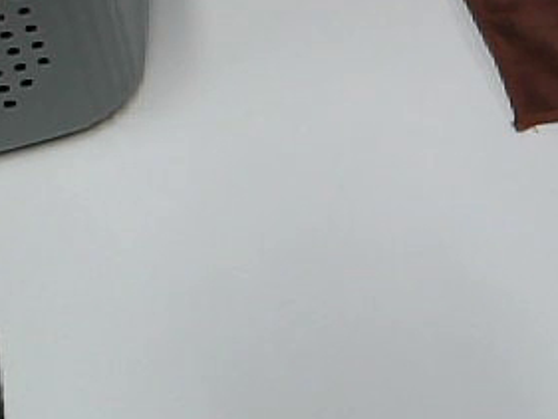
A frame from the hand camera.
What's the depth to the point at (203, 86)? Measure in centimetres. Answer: around 48.9 centimetres
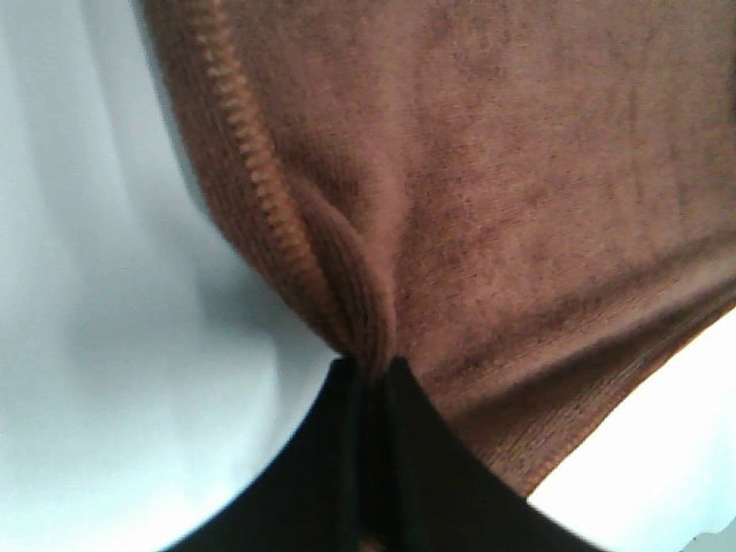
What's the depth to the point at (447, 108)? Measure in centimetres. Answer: around 16.4 centimetres
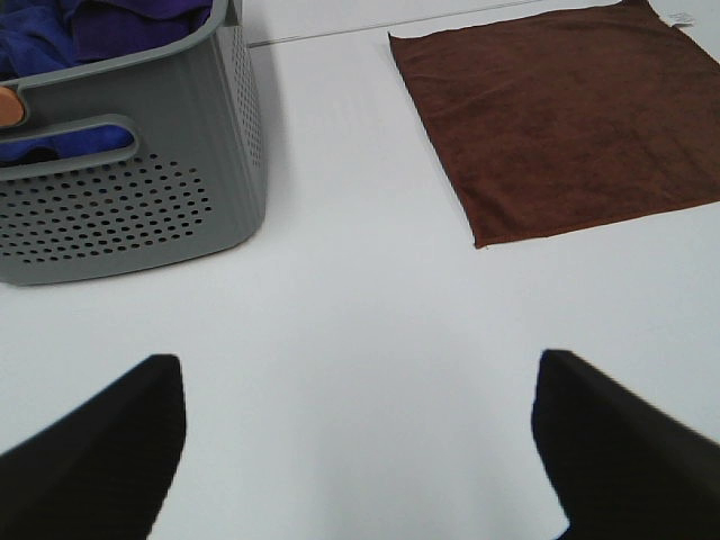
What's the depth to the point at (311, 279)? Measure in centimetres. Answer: around 45.1 centimetres
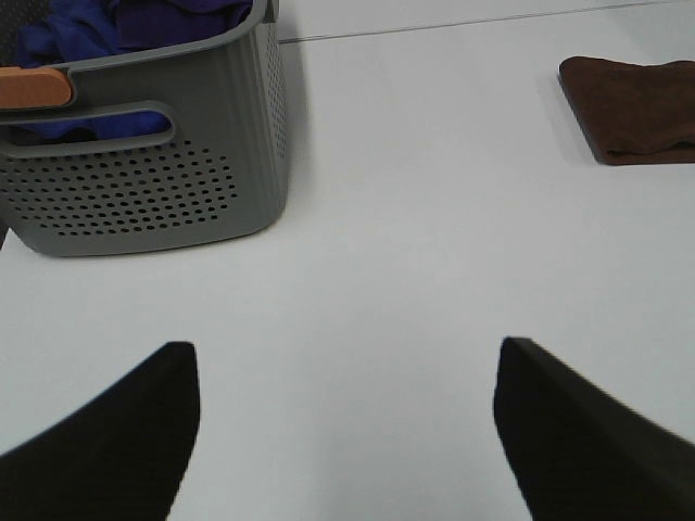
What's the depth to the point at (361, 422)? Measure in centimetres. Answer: around 36.7 centimetres
